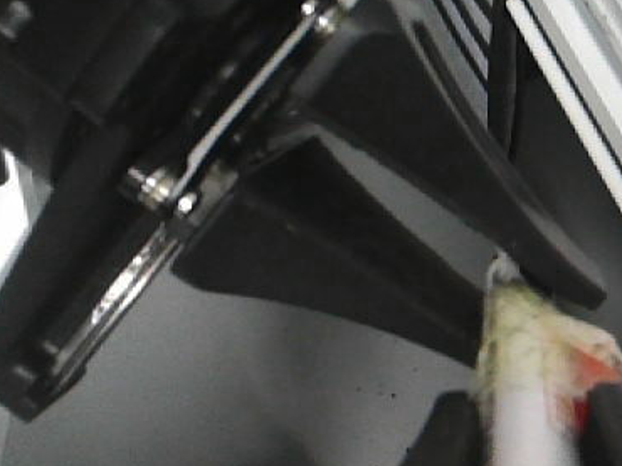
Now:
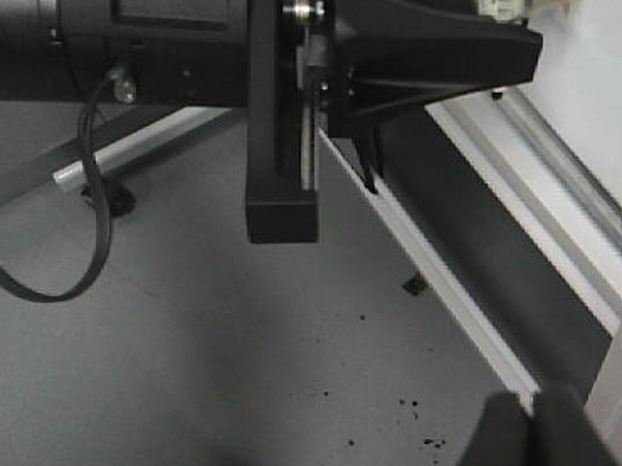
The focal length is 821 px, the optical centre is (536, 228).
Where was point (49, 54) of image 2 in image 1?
moved
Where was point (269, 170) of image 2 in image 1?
moved
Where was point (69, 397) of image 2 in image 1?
[150, 347]
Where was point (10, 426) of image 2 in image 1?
[90, 364]
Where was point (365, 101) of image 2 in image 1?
moved
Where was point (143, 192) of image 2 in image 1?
hidden
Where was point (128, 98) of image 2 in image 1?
moved
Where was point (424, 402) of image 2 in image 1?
hidden
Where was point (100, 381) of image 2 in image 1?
[181, 336]
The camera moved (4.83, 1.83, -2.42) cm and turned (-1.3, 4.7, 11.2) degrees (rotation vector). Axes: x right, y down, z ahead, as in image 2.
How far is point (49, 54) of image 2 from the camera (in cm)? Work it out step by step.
Match in image 1: it moved, so can't triangulate
Depth by eye ≈ 23.3 cm
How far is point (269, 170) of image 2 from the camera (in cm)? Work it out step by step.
Match in image 1: it moved, so can't triangulate
Depth by eye ≈ 22.4 cm
